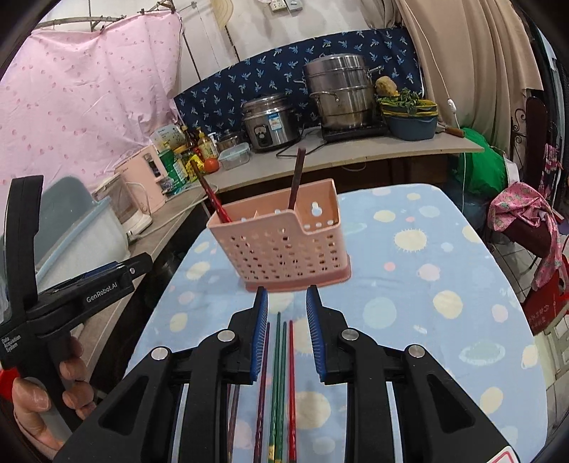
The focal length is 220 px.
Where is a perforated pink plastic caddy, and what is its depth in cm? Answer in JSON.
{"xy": [277, 248], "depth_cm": 30.9}
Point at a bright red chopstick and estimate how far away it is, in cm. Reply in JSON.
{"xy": [291, 338], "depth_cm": 28.5}
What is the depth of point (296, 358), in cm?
26.0
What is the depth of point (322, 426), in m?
0.178
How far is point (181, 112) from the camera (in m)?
1.126
